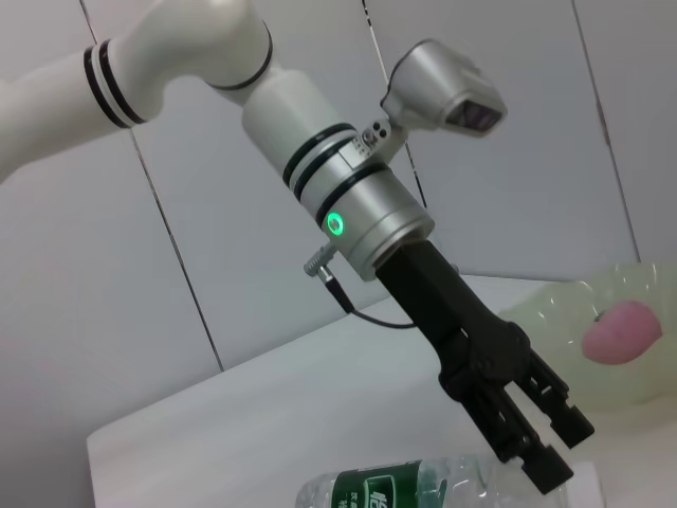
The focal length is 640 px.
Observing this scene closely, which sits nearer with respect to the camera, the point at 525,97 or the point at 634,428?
the point at 634,428

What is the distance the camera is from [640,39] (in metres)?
0.612

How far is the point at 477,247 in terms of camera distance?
3.165 ft

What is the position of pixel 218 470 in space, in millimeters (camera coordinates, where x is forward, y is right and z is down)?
(608, -120, 203)

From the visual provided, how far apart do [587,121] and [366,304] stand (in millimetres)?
458

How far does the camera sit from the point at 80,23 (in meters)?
0.876

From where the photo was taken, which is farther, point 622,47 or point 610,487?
point 622,47

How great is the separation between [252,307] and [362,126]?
1.089ft

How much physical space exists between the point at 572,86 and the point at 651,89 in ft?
0.317

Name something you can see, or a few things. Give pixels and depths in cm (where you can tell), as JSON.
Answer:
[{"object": "bottle", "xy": [423, 489]}, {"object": "pink peach", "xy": [625, 330], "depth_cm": 52.4}, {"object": "green fruit plate", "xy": [550, 313], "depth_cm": 63.2}]

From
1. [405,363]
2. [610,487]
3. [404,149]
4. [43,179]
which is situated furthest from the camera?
[404,149]

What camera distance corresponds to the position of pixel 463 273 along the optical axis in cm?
102.2

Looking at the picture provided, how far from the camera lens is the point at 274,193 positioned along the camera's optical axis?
0.974 meters

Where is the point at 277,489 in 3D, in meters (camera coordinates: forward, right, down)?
(0.533, -0.056, 0.193)

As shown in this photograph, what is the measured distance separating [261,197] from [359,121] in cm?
19.9

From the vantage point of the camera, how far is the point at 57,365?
88.3 centimetres

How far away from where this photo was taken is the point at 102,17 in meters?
0.886

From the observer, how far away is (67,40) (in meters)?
0.871
